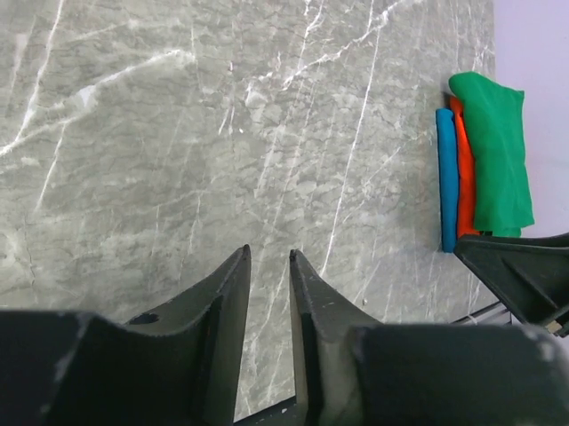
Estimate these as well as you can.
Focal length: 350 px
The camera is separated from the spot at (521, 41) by 66.6 centimetres.
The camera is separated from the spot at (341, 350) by 4.3 centimetres.
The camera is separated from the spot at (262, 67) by 32.2 centimetres.
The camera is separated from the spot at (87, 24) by 23.2 centimetres.
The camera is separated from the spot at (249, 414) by 30.9 centimetres.
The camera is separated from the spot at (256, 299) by 31.5 centimetres.
